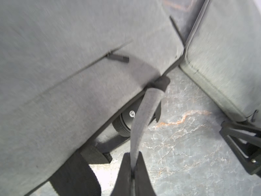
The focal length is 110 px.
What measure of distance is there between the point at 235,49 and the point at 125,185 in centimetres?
35.8

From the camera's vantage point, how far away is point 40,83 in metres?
0.120

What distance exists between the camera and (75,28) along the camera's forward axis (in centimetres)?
14.1

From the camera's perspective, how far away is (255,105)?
0.883 ft

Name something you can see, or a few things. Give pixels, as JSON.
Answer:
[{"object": "black mouse", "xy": [130, 117]}]

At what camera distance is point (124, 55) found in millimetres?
156

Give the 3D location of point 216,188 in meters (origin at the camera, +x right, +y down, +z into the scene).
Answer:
(0.214, 0.212, 0.277)

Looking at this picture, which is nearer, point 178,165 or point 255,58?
point 178,165

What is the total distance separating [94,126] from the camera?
0.446 feet

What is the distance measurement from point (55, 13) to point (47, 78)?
0.261 ft

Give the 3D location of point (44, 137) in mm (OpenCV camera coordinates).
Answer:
(-93, 39, 118)

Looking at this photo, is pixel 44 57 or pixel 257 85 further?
pixel 257 85

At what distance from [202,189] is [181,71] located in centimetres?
26.4

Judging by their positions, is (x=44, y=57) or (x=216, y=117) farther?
(x=216, y=117)

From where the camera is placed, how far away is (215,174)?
0.280m

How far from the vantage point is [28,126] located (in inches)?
4.48

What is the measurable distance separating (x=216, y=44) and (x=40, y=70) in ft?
1.082

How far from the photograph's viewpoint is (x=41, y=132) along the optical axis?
11.7cm
